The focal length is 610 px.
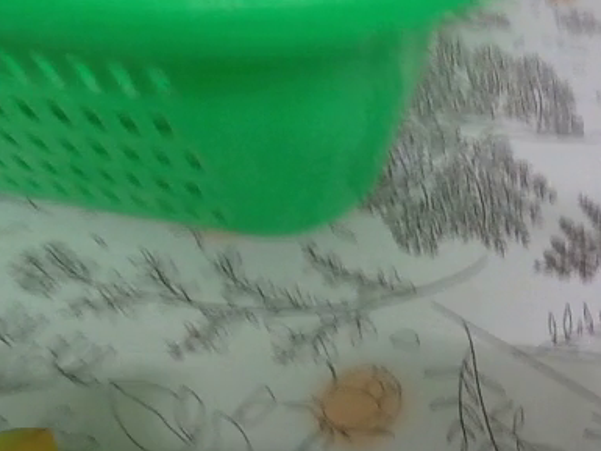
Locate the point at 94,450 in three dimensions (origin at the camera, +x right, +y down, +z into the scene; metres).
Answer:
(-0.046, 0.051, 0.141)

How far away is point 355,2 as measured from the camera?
8.0cm

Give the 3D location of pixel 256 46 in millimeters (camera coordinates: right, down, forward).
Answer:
(-6, -24, 82)

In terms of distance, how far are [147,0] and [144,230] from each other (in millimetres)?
110

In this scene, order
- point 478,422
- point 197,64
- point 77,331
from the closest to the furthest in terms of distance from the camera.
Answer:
point 197,64, point 478,422, point 77,331

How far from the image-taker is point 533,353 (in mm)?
149

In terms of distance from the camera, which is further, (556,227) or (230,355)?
(556,227)

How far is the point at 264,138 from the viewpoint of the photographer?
4.83 inches

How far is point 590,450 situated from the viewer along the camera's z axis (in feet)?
0.435

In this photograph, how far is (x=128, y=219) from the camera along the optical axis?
0.184 m

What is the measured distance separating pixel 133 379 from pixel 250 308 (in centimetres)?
3.4

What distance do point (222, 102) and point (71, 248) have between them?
88 millimetres

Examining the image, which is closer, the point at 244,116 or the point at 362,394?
the point at 244,116

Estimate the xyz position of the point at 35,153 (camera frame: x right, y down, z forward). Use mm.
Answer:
(-64, -17, 153)

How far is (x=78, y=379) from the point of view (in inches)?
5.98

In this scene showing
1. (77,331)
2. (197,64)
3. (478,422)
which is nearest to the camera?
(197,64)

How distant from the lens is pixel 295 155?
0.131m

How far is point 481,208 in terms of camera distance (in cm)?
18.0

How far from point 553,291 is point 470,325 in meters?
0.026

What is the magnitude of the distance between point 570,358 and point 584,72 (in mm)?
123

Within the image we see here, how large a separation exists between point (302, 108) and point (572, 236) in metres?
0.101

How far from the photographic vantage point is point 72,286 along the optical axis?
17.0 centimetres

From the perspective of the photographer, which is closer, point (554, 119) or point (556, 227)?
point (556, 227)
